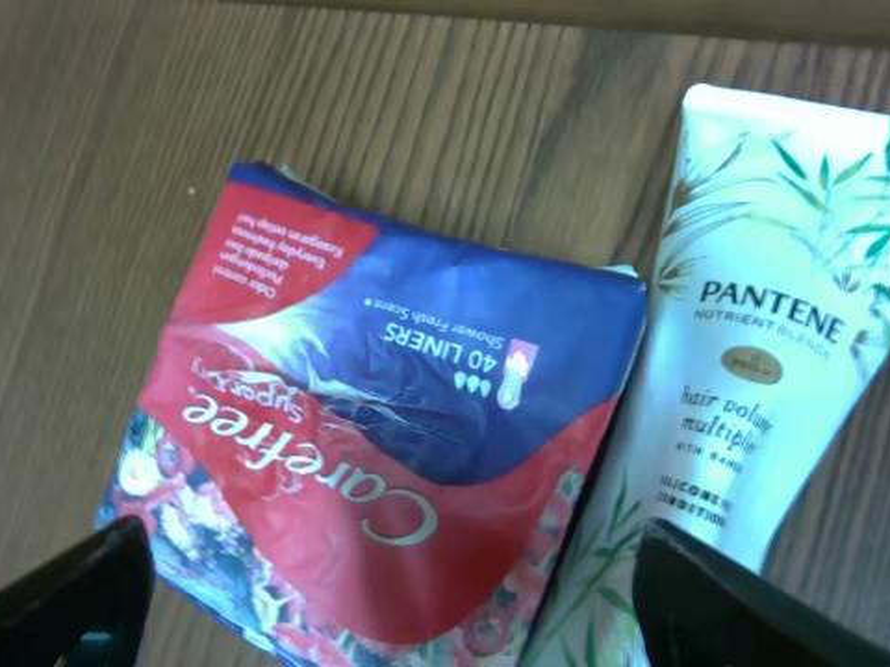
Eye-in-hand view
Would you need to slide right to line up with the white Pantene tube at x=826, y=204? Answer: Yep
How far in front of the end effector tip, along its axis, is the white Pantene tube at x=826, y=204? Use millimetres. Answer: The white Pantene tube at x=826, y=204: 79mm.
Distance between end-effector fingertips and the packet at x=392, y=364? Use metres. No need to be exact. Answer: Around 0.06m to the packet at x=392, y=364.
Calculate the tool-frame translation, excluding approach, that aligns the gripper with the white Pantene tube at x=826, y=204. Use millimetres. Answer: The gripper should go 110mm right and 38mm up.
